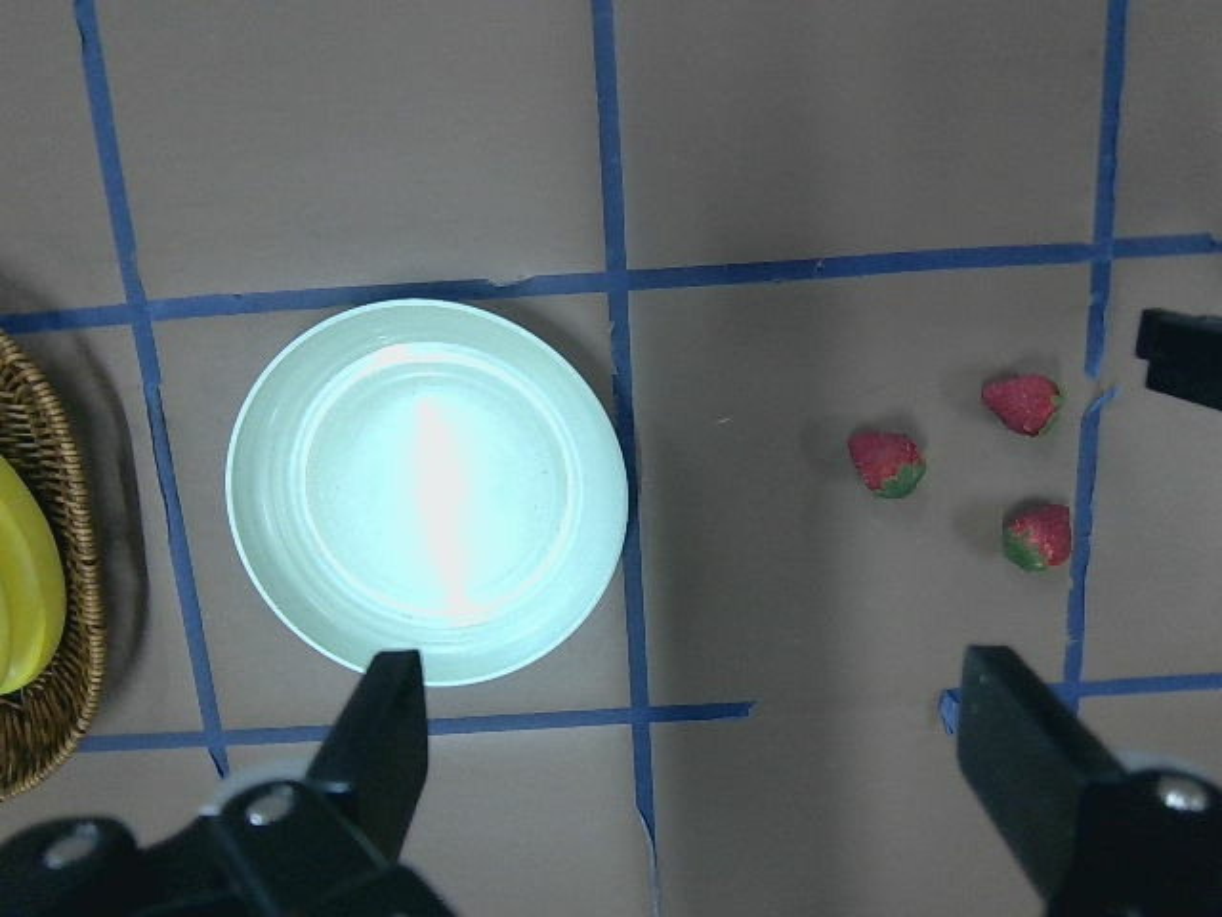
Question: If the red strawberry @ (x=888, y=459) were pushed a little toward the left edge of the frame, would it get farther from the centre?
Answer: No.

Question: To find the plate @ (x=426, y=486) in a copy of this photo rotated 180 degrees, should you look on the right or left?
Answer: Right.

